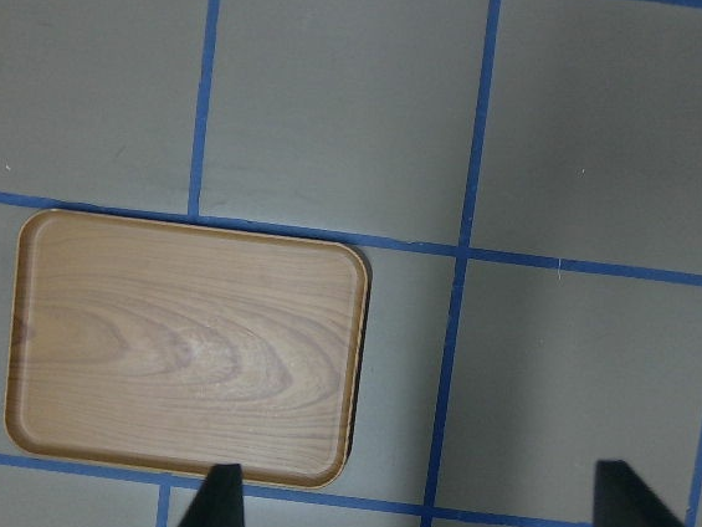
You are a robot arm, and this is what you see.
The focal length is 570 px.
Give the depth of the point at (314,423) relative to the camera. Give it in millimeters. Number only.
524
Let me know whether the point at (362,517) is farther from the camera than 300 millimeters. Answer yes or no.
Yes.
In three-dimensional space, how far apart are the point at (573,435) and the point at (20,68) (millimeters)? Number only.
594
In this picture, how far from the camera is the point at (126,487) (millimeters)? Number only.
536
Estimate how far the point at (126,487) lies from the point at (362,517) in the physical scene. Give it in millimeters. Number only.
220
